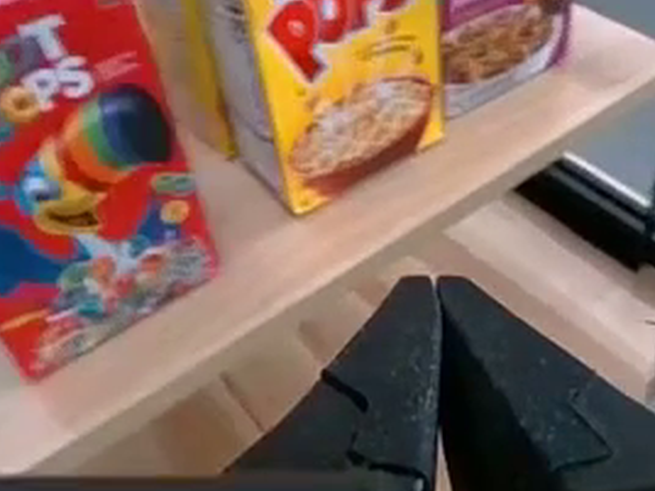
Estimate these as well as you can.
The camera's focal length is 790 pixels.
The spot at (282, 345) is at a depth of 17.3in.
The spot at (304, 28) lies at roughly 9.9in from the camera.
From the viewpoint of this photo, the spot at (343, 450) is 2.4in away.
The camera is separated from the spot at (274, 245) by 11.5in.
